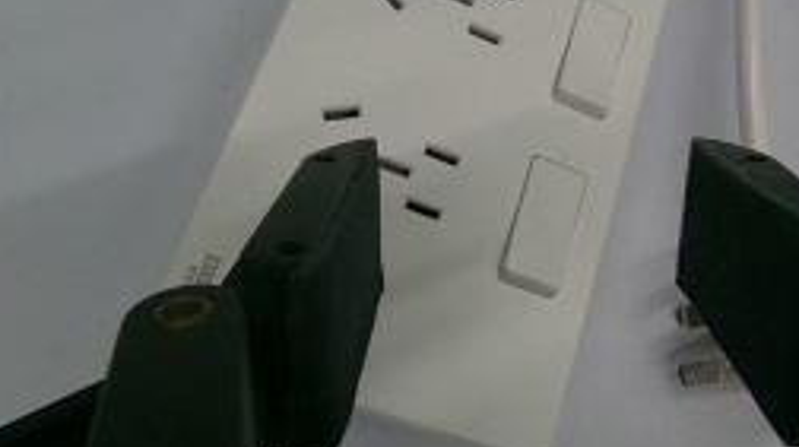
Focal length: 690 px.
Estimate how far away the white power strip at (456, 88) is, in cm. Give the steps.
Real size: about 8.3 cm
Edge pixels: (275, 40), (630, 135)
Size in pixels = sqrt((630 - 275)^2 + (135 - 40)^2) = 367 px
Depth = focal length * real size / size in pixels = 690 * 8.3 / 367 = 15.6 cm
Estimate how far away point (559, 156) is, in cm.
15.8
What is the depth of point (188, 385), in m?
0.061
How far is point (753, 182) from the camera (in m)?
0.092
